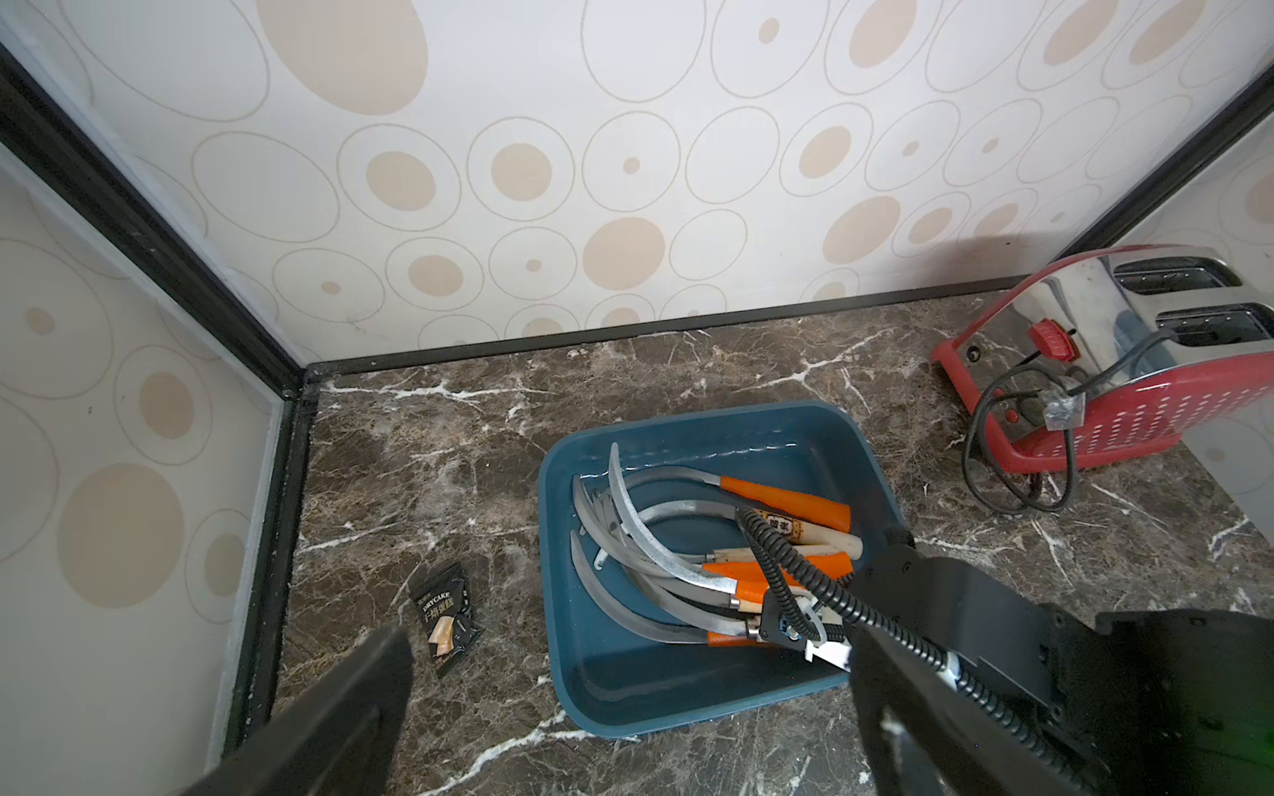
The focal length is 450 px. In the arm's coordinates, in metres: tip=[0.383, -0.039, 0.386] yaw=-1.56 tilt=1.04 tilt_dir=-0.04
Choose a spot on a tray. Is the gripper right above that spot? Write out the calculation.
Tray: at (620, 679)
Going straight down, the gripper lands at: (602, 687)
Gap right in the picture: about 0.016 m
Gap up in the picture: about 0.006 m
Picture right, in the arm's axes = (cos(yaw), sin(yaw)) = (cos(-1.56), sin(-1.56)) = (0.011, -1.000)
Picture up, in the arm's axes = (-sin(yaw), cos(yaw)) = (1.000, 0.011)
Move = gap right * picture right + gap up * picture up = 0.016 * (0.011, -1.000) + 0.006 * (1.000, 0.011) = (0.006, -0.016) m
Goal = tip + move = (0.383, -0.039) + (0.006, -0.016) = (0.389, -0.055) m
Length of the move = sqrt(0.006^2 + (-0.016)^2) = 0.017 m
Lined up (within 0.02 m)? 0.017 < 0.02, so yes
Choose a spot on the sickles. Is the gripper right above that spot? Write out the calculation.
Sickles: at (779, 497)
Going straight down, the gripper lands at: (602, 687)
Gap right in the picture: about 0.193 m
Gap up in the picture: about 0.168 m
Picture right, in the arm's axes = (cos(yaw), sin(yaw)) = (cos(-1.56), sin(-1.56)) = (0.011, -1.000)
Picture up, in the arm's axes = (-sin(yaw), cos(yaw)) = (1.000, 0.011)
Move = gap right * picture right + gap up * picture up = 0.193 * (0.011, -1.000) + 0.168 * (1.000, 0.011) = (0.170, -0.191) m
Goal = tip + move = (0.383, -0.039) + (0.170, -0.191) = (0.553, -0.230) m
Length of the move = sqrt(0.170^2 + (-0.191)^2) = 0.256 m
Lined up (within 0.02 m)? 0.256 >= 0.02, so no
